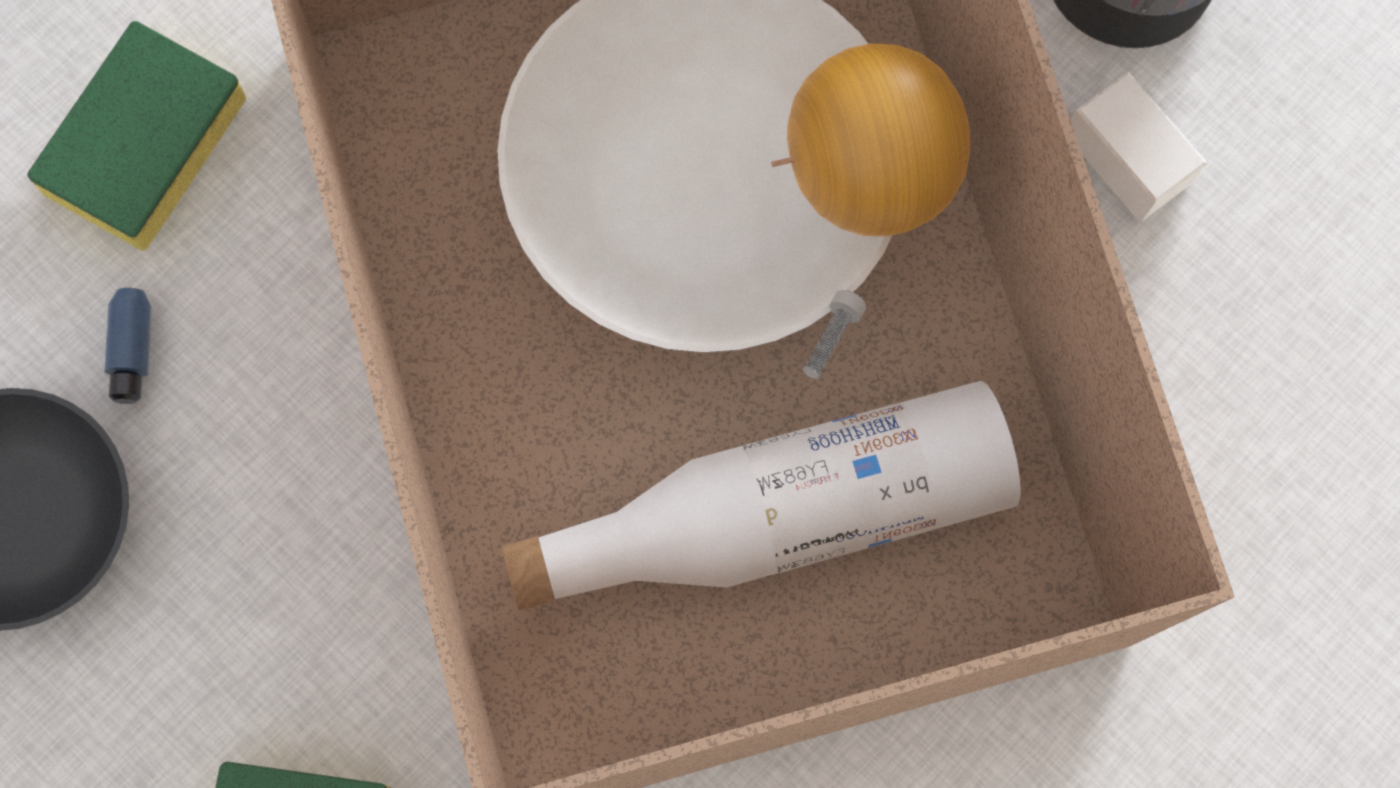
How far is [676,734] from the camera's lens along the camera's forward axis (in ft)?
3.048

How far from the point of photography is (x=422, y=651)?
0.937 meters

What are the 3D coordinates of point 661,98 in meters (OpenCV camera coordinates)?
(-0.019, -0.145, 0.994)

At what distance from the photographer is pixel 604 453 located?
0.959 m

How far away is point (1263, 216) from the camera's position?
1000mm

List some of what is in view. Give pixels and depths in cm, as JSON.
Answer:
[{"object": "sponge", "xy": [138, 135], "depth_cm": 96.3}, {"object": "bowl", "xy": [677, 169], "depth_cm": 98.9}]

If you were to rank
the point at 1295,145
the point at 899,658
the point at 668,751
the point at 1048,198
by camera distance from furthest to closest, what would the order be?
the point at 1295,145 > the point at 899,658 > the point at 1048,198 > the point at 668,751

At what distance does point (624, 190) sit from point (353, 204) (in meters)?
0.130

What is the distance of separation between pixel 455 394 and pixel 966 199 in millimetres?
266

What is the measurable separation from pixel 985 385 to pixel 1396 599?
0.739 ft

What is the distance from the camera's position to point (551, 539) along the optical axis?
908 millimetres

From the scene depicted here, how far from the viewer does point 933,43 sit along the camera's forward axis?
0.991 meters

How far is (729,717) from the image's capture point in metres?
0.932

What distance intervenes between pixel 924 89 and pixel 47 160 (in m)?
0.415

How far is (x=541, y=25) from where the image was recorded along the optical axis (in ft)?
3.307

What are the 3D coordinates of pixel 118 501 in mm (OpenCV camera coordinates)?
(-265, 49, 926)

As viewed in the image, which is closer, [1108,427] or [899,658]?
[1108,427]

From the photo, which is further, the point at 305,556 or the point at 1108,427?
the point at 305,556
